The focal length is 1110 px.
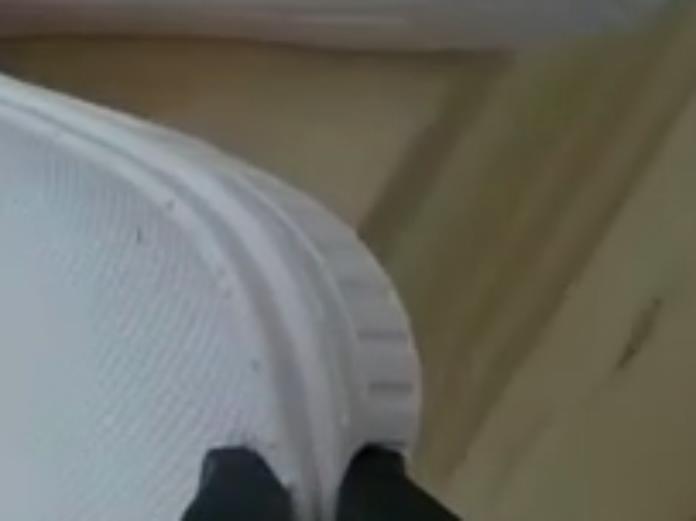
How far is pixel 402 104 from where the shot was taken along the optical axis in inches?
14.18

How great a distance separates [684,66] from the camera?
0.32 meters

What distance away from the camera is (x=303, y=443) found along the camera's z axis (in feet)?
0.34

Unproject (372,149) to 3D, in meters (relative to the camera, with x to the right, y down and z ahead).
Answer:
(0.006, -0.035, 0.361)

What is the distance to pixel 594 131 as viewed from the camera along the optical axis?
1.075ft

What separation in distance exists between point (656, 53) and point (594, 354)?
8.6 cm

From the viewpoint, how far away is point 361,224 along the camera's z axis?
35.7 centimetres

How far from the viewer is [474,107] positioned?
0.35 meters

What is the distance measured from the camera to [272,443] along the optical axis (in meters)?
0.10

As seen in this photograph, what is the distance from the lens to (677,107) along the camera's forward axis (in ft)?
1.04

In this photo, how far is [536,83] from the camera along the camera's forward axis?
0.34 meters

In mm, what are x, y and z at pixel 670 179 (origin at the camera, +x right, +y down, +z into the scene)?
(85, -21, 314)

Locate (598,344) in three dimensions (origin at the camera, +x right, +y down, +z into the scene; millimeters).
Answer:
(66, 23, 311)

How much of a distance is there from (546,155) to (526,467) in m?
0.09
